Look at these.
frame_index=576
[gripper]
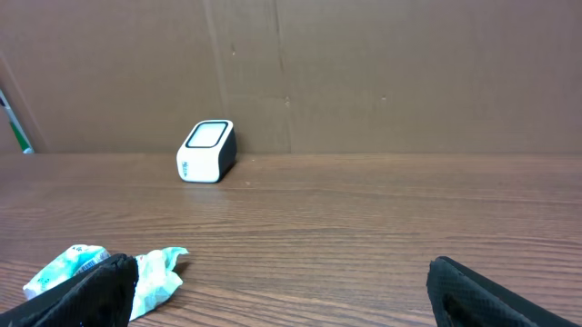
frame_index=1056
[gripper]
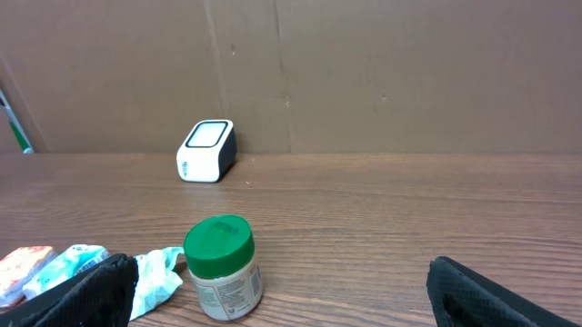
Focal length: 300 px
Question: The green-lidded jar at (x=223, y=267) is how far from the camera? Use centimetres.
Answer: 25.9cm.

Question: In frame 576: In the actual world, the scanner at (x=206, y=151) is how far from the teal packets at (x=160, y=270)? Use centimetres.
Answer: 28.0cm.

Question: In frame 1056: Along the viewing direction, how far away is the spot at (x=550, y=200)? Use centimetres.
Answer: 41.0cm.

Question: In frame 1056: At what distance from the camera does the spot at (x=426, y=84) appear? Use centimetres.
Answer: 53.7cm.

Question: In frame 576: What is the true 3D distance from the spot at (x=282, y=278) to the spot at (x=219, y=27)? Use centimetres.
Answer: 49.2cm.

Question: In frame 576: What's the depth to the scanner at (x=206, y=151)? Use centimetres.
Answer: 55.4cm.

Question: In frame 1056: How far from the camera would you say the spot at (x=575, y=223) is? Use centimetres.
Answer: 36.4cm.

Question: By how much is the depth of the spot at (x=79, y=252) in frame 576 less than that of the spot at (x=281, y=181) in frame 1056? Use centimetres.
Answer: 19.2cm.

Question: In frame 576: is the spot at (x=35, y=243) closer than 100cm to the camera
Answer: Yes.

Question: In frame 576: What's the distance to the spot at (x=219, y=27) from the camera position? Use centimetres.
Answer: 58.7cm.

